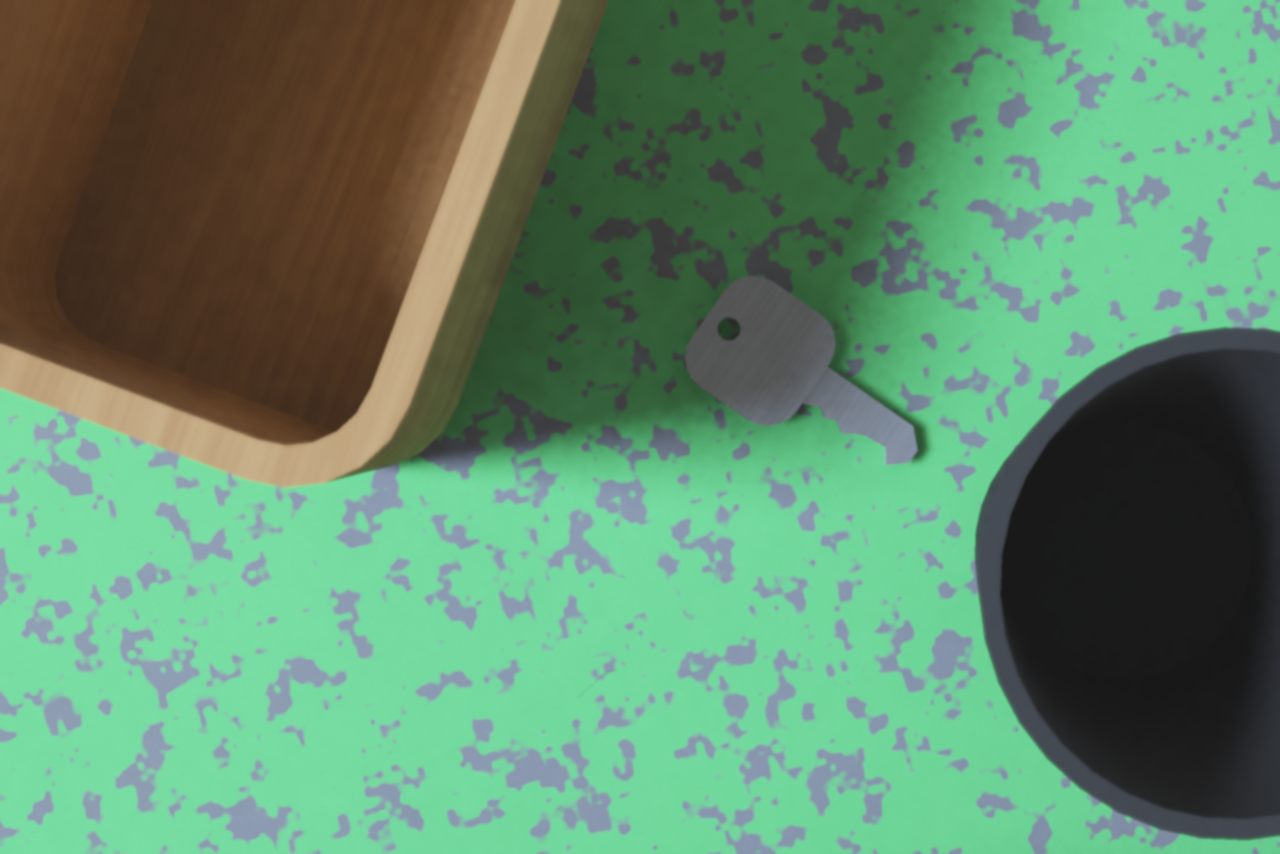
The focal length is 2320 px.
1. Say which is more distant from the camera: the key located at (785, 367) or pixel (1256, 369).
It's the key located at (785, 367).
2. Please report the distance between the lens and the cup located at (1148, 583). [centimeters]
39.8 cm, roughly.
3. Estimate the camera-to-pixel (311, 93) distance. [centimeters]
The depth is 39.8 cm.
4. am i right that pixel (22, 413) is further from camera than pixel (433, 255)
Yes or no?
Yes.
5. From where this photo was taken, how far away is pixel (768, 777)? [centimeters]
Somewhere near 40.2 cm.
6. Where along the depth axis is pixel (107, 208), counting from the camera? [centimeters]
Looks like 39.8 cm.
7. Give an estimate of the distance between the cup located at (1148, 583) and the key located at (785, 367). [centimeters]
Around 7.2 cm, point to point.
